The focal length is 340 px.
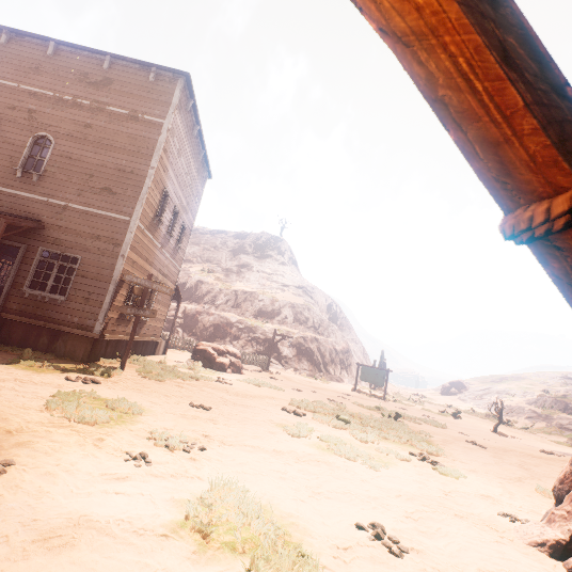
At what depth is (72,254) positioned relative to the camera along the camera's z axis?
36.8 feet

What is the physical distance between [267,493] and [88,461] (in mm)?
2324

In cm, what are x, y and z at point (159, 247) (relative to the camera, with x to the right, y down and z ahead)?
(-561, -173, 1485)

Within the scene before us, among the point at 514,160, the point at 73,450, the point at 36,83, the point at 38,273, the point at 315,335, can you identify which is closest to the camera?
the point at 514,160

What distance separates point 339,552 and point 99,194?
40.3 feet

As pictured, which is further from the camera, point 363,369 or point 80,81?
point 363,369

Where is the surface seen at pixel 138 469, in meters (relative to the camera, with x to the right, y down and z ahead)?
(-1.90, 2.34, 4.44)

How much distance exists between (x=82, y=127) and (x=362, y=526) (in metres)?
14.3

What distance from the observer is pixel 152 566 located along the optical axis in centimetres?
277

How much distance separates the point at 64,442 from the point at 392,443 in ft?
28.2

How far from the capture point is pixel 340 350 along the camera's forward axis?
3393cm

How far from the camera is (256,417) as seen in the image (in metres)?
9.30

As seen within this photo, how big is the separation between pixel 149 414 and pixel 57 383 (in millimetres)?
2373

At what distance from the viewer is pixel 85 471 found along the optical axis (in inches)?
159

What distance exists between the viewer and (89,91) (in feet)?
40.3

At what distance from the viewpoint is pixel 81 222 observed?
1148 centimetres

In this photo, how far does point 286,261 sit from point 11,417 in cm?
5195

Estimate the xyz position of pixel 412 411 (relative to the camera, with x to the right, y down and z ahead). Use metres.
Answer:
(7.63, 7.58, 21.35)

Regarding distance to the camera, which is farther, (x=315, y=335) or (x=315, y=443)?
(x=315, y=335)

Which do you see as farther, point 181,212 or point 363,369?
point 363,369

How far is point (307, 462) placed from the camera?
651 cm

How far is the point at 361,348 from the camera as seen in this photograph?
53984 millimetres

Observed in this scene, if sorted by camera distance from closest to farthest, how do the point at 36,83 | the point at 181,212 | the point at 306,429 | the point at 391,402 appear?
the point at 306,429, the point at 36,83, the point at 181,212, the point at 391,402
